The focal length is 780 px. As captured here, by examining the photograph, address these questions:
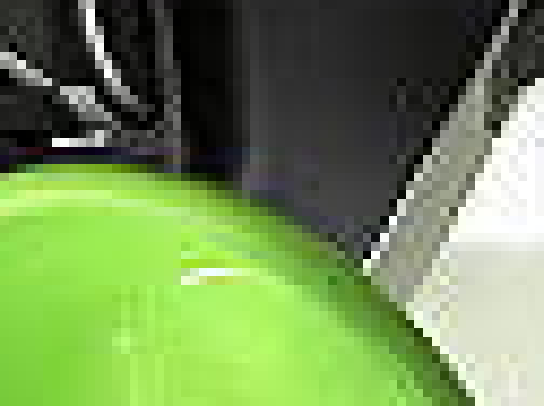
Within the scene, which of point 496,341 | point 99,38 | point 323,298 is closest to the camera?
point 323,298

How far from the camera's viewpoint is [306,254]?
0.431 feet

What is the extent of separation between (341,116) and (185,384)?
262mm

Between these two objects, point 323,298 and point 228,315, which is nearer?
point 323,298

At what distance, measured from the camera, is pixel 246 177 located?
0.436m

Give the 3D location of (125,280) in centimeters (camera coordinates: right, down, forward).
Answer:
(-3.0, 1.6, 16.5)

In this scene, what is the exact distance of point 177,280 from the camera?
16.6 cm

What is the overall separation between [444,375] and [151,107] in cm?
29.9

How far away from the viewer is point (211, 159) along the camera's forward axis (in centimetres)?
44.1

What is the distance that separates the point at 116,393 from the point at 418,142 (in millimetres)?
261

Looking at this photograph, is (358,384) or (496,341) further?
(496,341)

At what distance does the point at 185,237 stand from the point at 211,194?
2.6cm

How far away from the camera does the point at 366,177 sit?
412 millimetres

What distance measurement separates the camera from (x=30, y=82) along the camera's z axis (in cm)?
37.5

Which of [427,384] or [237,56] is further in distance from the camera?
[237,56]

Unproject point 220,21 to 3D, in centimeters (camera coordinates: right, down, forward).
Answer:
(-2.7, -10.0, 43.6)

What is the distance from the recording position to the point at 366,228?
0.414 m

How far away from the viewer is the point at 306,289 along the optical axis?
13.2 cm

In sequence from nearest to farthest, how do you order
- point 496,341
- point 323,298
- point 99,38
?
point 323,298 → point 99,38 → point 496,341

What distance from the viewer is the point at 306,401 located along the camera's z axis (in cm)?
16.7

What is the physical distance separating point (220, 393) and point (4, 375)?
0.044m

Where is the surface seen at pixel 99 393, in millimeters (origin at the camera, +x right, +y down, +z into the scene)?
(-37, 42, 175)

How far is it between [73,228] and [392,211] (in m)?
0.277
